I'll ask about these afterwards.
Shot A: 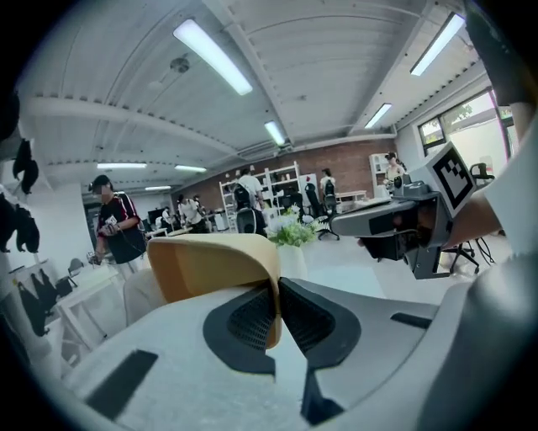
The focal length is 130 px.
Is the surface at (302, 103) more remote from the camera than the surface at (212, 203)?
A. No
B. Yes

A

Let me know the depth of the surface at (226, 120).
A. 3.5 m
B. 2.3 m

B

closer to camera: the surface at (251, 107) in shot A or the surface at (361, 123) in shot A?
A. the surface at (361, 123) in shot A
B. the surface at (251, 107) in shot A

B

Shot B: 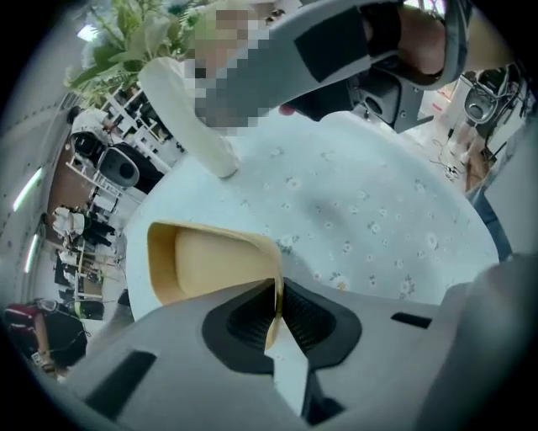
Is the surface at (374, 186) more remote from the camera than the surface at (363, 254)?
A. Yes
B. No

A

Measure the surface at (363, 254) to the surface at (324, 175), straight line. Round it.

0.2 m

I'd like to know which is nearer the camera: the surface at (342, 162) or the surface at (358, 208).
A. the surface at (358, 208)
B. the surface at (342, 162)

A

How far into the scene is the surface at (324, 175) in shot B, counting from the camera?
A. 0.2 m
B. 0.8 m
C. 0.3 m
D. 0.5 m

C

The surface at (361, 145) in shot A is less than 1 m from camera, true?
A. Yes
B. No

B

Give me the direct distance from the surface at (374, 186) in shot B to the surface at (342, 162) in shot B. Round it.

0.1 m

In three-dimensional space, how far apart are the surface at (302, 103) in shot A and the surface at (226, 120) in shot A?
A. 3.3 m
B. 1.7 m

B

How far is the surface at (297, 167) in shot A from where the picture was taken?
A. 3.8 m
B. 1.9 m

A

